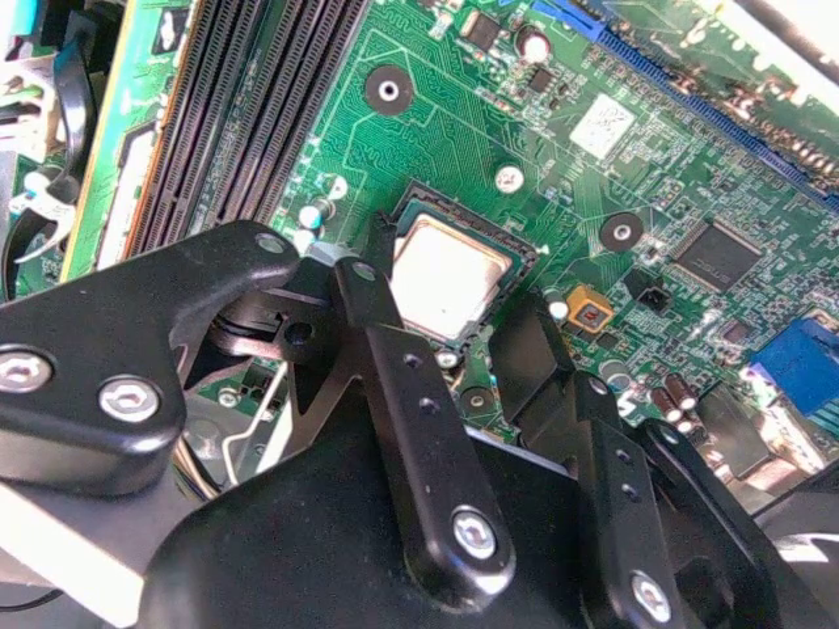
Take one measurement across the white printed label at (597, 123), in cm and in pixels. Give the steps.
Actual size: about 1.1 cm
Edges: (585, 114), (620, 140)
Size in pixels = sqrt((620 - 585)^2 + (140 - 114)^2) = 44 px
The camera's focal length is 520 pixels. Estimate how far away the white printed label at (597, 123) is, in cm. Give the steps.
Distance from the camera = focal length * actual size / size in pixels = 520 * 1.1 / 44 = 13.0 cm
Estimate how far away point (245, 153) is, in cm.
13.3
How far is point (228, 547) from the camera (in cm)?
5.4
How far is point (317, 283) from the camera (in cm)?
10.7
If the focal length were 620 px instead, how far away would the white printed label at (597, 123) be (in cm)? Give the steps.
Distance from the camera = focal length * actual size / size in pixels = 620 * 1.1 / 44 = 15.5 cm
